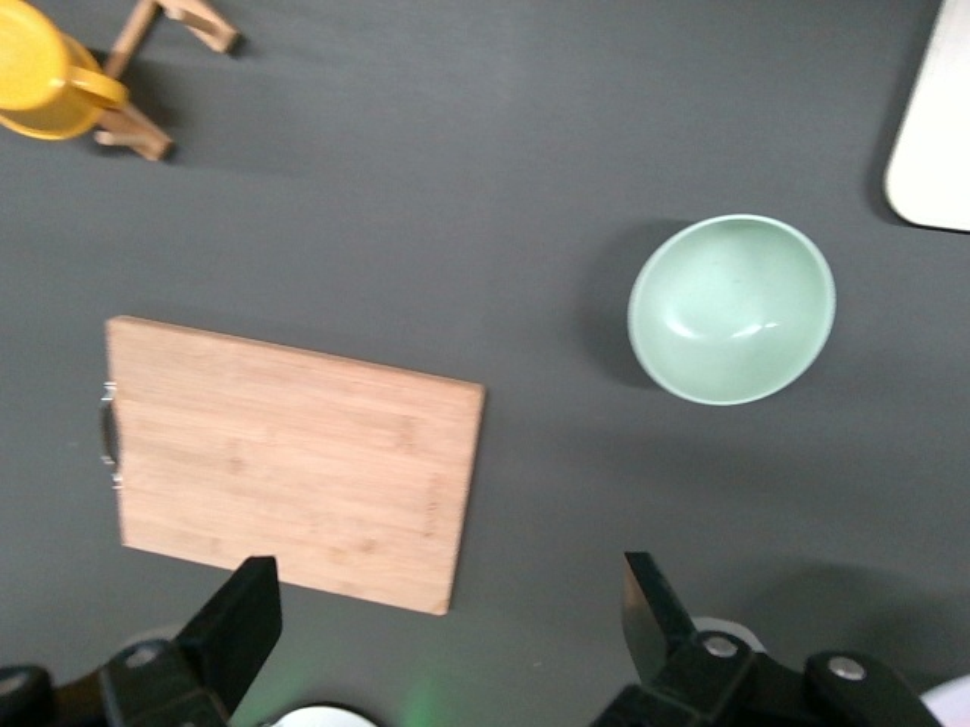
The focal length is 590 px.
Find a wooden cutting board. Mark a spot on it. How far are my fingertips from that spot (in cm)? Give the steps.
Where the fingertips would meet: at (452, 591), depth ≈ 16.4 cm
Wooden cutting board: at (325, 462), depth ≈ 52.3 cm
Ahead = object depth − fingertip depth = 52.3 − 16.4 = 35.9 cm
Right of the fingertips ≈ -13.6 cm
Down from the fingertips ≈ 2.1 cm
Total distance = √(ahead² + right² + down²) = √(35.9² + (-13.6)² + 2.1²) = 38.4 cm
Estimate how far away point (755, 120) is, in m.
0.411
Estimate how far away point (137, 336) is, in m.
0.506
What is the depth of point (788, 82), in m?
0.401
